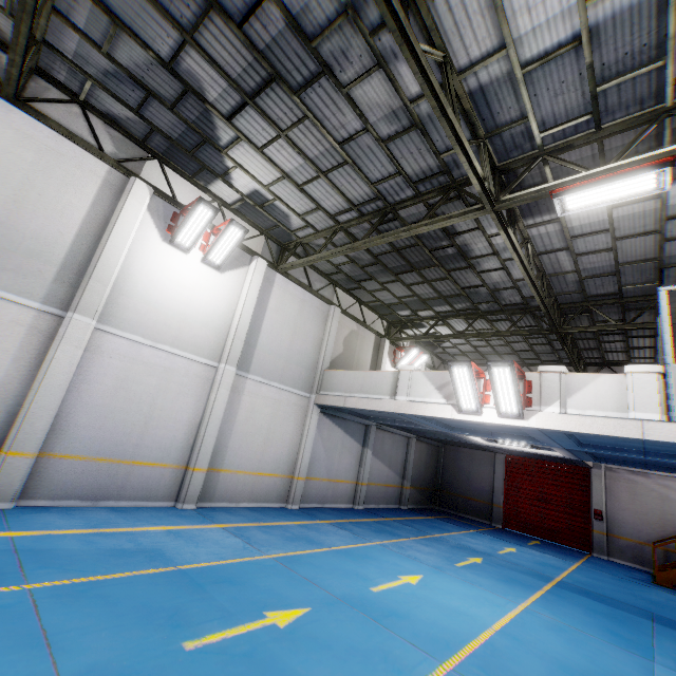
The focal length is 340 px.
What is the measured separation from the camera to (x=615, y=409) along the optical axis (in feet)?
24.3

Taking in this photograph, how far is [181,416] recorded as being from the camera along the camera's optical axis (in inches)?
378

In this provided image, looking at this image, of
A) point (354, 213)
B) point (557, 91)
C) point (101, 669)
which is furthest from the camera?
point (354, 213)

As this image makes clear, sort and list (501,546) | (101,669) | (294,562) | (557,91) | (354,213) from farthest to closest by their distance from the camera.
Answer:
(501,546) → (354,213) → (294,562) → (557,91) → (101,669)

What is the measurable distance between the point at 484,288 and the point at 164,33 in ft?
38.6

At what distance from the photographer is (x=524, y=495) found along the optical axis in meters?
18.0

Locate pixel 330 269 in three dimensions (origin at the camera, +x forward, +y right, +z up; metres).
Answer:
(13.98, -0.33, 2.82)

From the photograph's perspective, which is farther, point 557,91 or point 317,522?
point 317,522

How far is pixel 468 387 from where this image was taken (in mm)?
8867

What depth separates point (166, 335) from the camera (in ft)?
30.9

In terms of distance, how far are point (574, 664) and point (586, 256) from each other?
381 inches

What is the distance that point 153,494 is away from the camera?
8.96 meters

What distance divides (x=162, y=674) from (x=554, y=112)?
10.1 metres

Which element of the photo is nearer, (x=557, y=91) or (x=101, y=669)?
(x=101, y=669)

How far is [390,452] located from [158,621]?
14233 millimetres

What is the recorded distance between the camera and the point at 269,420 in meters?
11.9

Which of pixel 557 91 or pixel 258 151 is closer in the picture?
pixel 557 91

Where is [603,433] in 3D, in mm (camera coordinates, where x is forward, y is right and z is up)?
(7301, 5738, -2065)

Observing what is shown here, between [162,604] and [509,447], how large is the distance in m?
14.5

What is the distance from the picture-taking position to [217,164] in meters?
9.47

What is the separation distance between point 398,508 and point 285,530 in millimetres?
9966

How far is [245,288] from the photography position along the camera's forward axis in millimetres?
11227

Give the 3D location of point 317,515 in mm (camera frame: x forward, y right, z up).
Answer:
(11859, -723, -6245)
